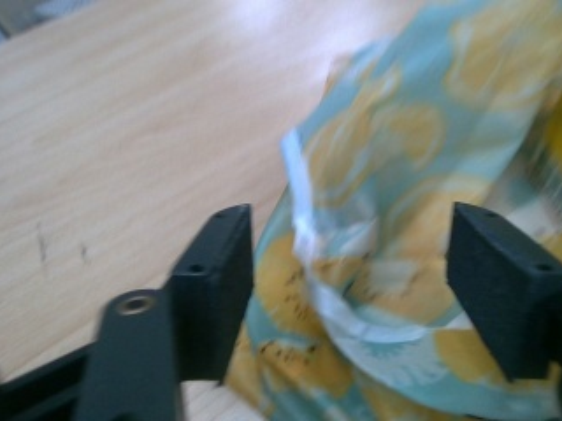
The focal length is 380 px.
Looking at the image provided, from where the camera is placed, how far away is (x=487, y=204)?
0.17m

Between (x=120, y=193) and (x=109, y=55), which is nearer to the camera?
(x=120, y=193)

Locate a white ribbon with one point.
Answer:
(313, 241)

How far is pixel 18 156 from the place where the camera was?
0.906 feet

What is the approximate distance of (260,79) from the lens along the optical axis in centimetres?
26.8

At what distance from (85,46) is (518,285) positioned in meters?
0.39

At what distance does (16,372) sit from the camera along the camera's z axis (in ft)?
0.60

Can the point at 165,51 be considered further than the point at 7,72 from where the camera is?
No

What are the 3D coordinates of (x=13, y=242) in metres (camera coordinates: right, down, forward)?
(-0.152, 0.019, 0.230)

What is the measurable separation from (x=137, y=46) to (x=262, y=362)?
0.30m

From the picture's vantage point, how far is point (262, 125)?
0.787ft

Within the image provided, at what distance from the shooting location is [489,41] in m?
0.14

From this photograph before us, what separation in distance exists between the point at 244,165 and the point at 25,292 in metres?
0.13

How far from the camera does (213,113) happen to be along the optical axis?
25.8 cm

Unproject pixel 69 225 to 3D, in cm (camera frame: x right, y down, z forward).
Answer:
(-12.1, 0.9, 22.8)

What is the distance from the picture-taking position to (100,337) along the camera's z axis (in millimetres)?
60

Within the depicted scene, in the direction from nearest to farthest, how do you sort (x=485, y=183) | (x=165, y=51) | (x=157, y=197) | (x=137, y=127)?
1. (x=485, y=183)
2. (x=157, y=197)
3. (x=137, y=127)
4. (x=165, y=51)
